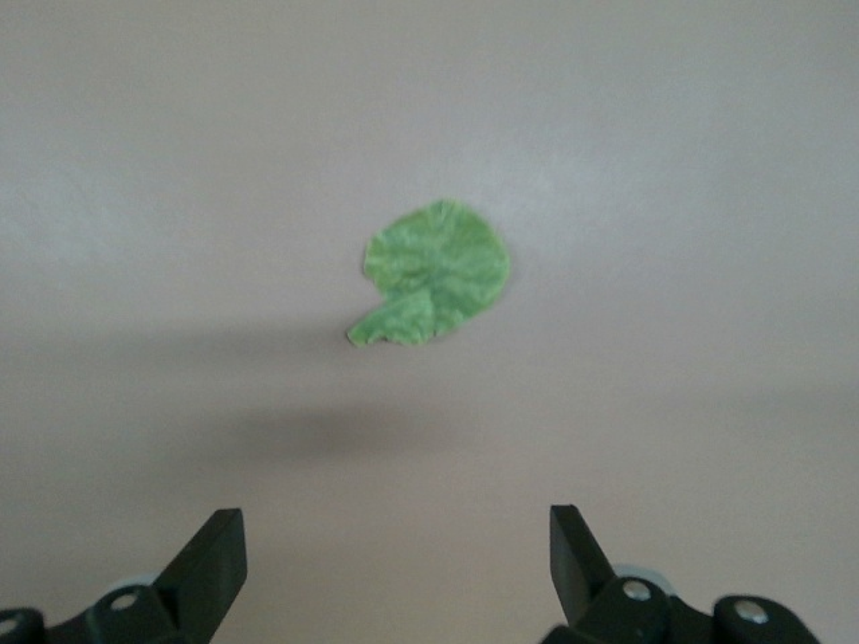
What's the fingertip-to-target distance if the target is the leaf? A rough figure will do.
Roughly 11 inches.
